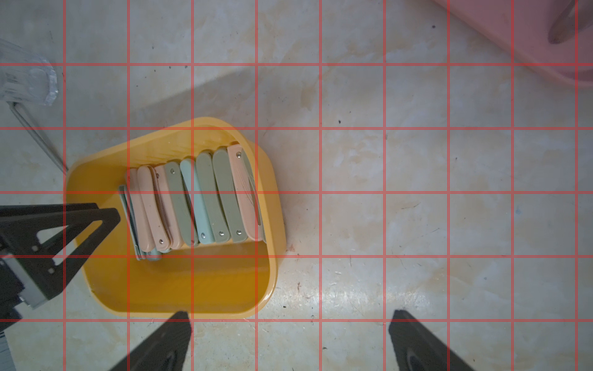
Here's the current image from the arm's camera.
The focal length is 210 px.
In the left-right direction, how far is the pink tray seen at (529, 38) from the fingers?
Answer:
16.0 centimeters right
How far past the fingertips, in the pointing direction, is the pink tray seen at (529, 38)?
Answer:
10.9 centimeters
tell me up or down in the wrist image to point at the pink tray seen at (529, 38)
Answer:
up
